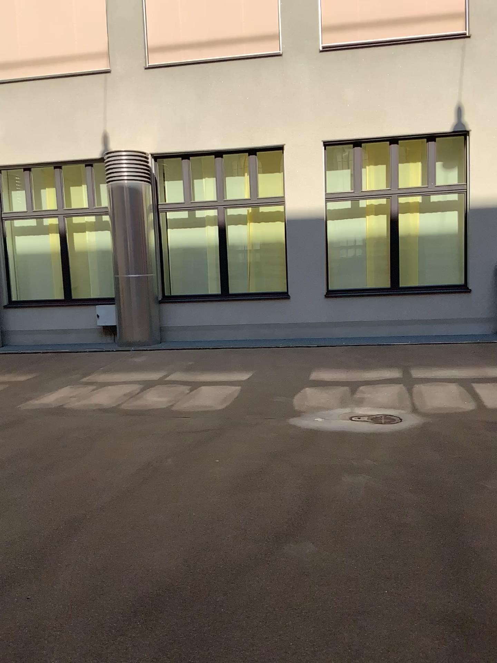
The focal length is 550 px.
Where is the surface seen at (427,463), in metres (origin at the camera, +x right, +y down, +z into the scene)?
(1.29, 0.97, 4.01)

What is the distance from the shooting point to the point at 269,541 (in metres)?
2.90

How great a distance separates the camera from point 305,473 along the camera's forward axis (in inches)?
155

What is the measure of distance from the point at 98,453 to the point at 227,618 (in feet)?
8.47

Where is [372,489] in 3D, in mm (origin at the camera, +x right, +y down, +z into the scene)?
(801, 1039, 3590)

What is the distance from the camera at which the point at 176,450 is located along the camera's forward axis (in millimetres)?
4559

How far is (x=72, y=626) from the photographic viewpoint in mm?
2229

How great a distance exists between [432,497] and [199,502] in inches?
56.8

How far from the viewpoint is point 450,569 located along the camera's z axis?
256 cm

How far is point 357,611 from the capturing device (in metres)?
2.27

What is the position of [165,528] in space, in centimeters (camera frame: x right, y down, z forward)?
(-47, 112, 310)

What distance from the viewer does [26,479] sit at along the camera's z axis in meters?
4.00

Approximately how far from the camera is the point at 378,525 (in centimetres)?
305

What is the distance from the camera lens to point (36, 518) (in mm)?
3326

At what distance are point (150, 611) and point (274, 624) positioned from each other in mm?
530
